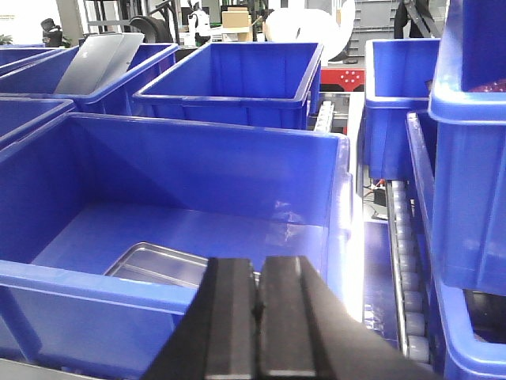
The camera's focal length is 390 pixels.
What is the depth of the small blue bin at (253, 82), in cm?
99.9
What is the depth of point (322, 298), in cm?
9.3
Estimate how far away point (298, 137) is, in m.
0.575
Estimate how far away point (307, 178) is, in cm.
60.3
